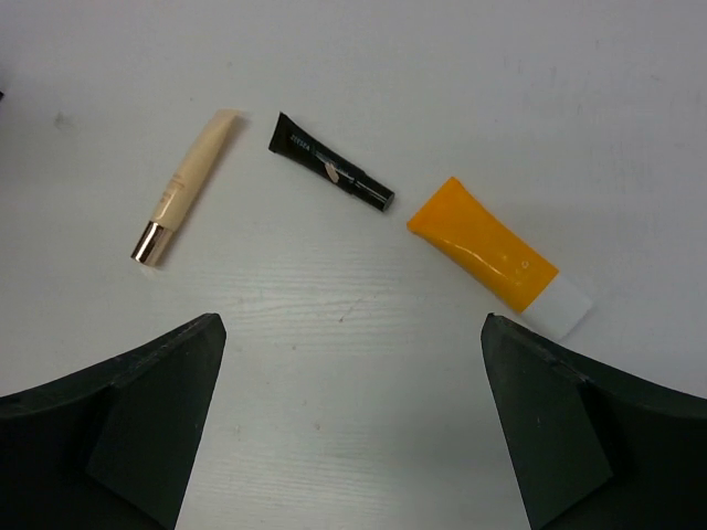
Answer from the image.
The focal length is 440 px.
To slide the black tube at pixel column 291, row 142 toward the gold cap at pixel column 156, row 237, which way should I push it, right or left, from the camera's view?

left

If x increases rightward in the image, is the image x of the black tube at pixel column 291, row 142 minus the image x of the gold cap at pixel column 156, row 237 positive or negative?

positive

Pushing the beige makeup tube at pixel column 188, row 181 leftward: does that bring it nearer the image centre?

no

